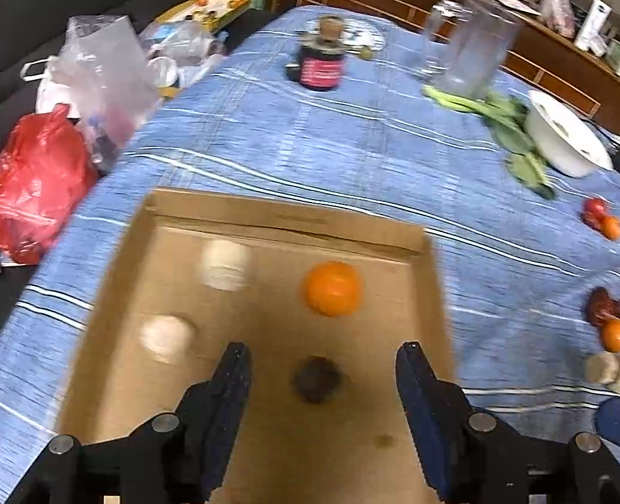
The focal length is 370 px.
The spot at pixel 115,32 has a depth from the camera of 56cm.
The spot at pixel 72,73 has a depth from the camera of 50cm.
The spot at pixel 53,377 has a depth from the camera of 18cm.
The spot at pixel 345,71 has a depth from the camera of 44cm.
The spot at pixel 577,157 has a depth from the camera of 36cm.
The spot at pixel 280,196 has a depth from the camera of 30cm.
